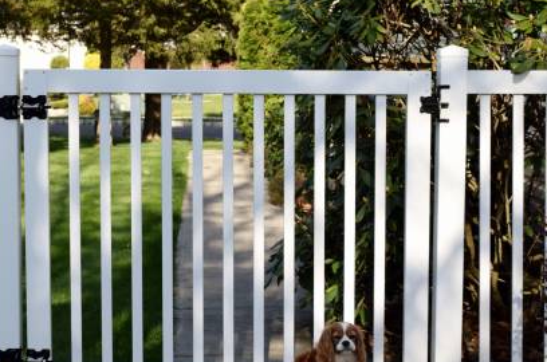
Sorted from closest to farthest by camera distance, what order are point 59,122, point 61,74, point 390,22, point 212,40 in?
point 61,74 < point 390,22 < point 212,40 < point 59,122

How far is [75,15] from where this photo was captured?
24.8 metres

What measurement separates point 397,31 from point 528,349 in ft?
5.87

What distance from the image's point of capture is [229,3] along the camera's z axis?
2401 centimetres

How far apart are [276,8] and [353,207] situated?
2.75m

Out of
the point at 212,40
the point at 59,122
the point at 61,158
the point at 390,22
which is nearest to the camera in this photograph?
the point at 390,22

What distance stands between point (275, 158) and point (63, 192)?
13.9 feet

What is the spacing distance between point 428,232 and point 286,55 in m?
5.93

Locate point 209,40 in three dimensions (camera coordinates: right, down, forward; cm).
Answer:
(-130, -287, 2464)

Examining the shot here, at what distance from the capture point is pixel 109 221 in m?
5.40

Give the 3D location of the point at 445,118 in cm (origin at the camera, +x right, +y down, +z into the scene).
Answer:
(76, -28, 535)

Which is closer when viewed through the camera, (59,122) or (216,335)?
(216,335)

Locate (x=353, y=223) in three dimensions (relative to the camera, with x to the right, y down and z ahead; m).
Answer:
(0.37, 0.20, 5.57)

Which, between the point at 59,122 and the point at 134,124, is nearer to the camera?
the point at 134,124

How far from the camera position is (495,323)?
6.70m

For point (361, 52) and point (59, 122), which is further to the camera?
point (59, 122)

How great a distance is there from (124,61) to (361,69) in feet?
70.4

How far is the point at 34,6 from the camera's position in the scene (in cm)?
2200

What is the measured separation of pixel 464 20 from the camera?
6259 millimetres

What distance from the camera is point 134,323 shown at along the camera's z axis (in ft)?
17.8

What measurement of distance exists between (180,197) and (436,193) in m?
8.98

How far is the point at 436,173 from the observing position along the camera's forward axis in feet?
17.8

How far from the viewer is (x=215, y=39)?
24.7 m
